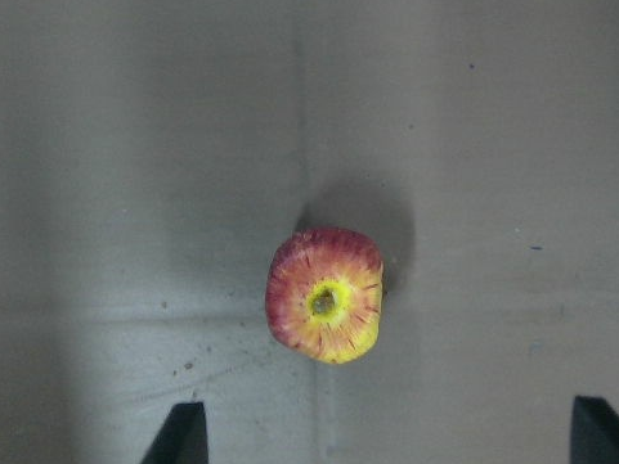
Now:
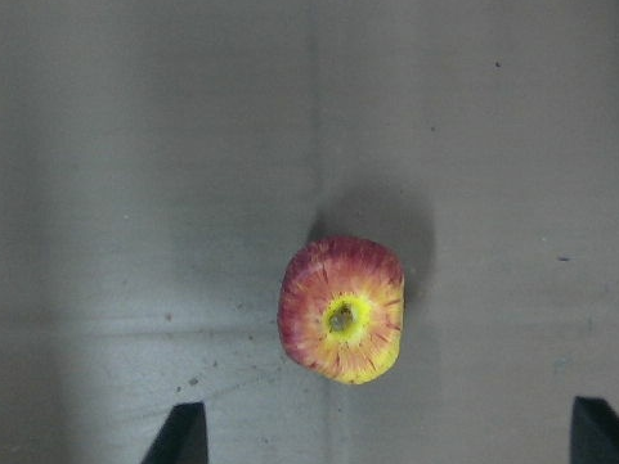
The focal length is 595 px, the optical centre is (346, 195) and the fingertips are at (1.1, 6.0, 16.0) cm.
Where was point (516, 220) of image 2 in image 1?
[491, 212]
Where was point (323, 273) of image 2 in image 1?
[306, 259]
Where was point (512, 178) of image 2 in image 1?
[487, 172]
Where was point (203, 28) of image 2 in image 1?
[196, 34]
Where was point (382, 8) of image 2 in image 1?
[363, 14]
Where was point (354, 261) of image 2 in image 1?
[335, 248]
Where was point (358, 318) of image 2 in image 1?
[339, 301]
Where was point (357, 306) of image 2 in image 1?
[338, 290]
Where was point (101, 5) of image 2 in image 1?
[99, 12]
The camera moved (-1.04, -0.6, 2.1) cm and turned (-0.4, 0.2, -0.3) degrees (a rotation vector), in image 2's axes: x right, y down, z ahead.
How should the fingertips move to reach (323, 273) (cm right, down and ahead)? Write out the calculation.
Same point in image 1: (306, 259)
Lens distortion: small
With the camera's turn undone = (306, 259) rotated by (0.4, -0.2, 0.3) degrees = (304, 255)
Shift in x = 304 - 323 = -19 px
Pixels from centre = 304 - 346 = -42 px
Depth = (focal length * move right - pixels from centre * move ahead) / shift = (595 * (-1.04) - (-42) * 2.1) / (-19) = (-618.8 - (-88.2)) / (-19) = -530.6 / (-19) = 27.9 cm
Right of the camera = (x - centre x) * depth / focal length = (323 - 346) * 27.9 / 595 = -1.1 cm
Down from the camera = (y - centre y) * depth / focal length = (273 - 195) * 27.9 / 595 = 3.7 cm
Offset = (right, down, depth) - fingertips = (-1.1, 3.7, 27.9) - (1.1, 6.0, 16.0) = (-2.2, -2.3, 11.9) cm
Between the fingers? no
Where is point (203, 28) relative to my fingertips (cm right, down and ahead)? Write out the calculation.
Same point in image 1: (196, 34)
Lens distortion: small
With the camera's turn undone = (196, 34) rotated by (0.4, -0.2, 0.3) degrees = (194, 29)
Shift in x = 194 - 203 = -9 px, too small to triangulate
Estimated depth: about 31.3 cm
Right of the camera = (x - centre x) * depth / focal length = (203 - 346) * 31.3 / 595 = -7.5 cm
Down from the camera = (y - centre y) * depth / focal length = (28 - 195) * 31.3 / 595 = -8.8 cm
Offset = (right, down, depth) - fingertips = (-7.5, -8.8, 31.3) - (1.1, 6.0, 16.0) = (-8.6, -14.8, 15.3) cm
Between the fingers? no
